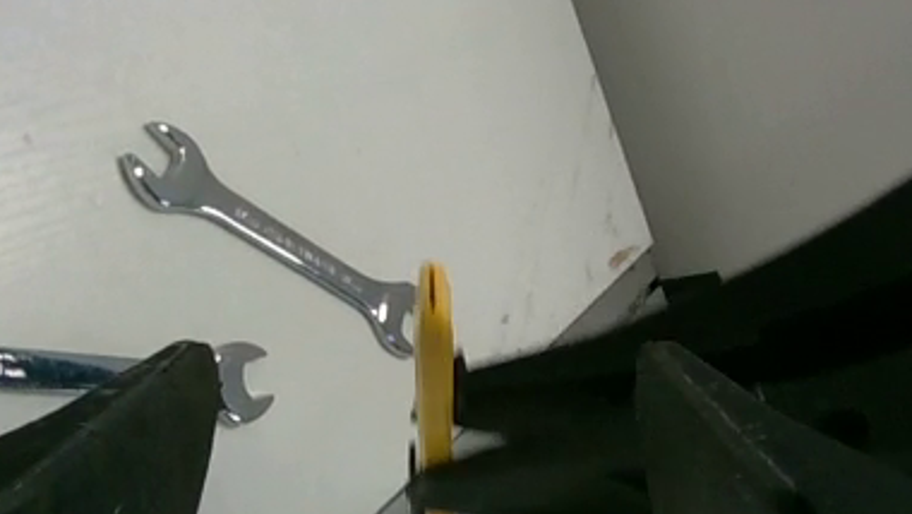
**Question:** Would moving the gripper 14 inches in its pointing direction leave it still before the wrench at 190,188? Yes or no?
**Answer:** No.

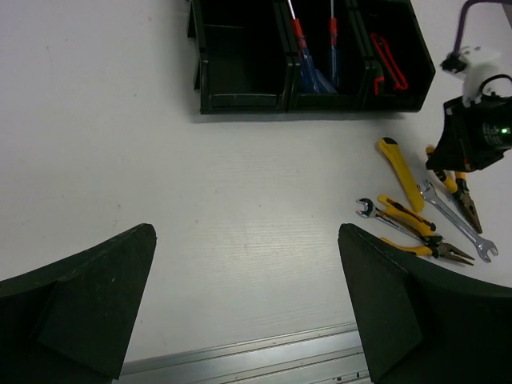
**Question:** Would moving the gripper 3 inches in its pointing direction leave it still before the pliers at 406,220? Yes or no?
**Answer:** Yes.

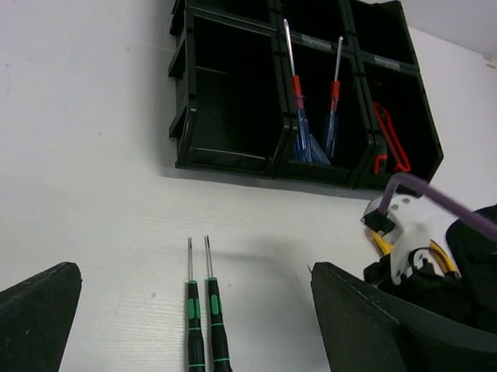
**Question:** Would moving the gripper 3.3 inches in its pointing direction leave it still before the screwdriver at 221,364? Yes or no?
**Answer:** No.

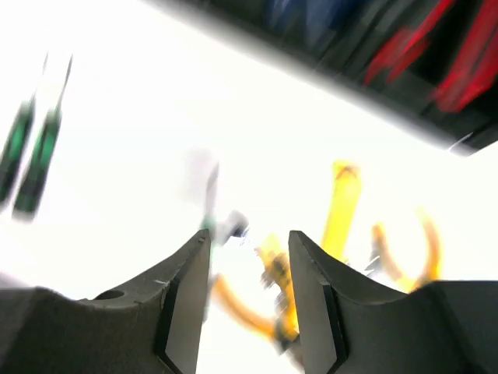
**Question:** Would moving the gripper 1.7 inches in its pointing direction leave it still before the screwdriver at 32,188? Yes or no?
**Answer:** Yes.

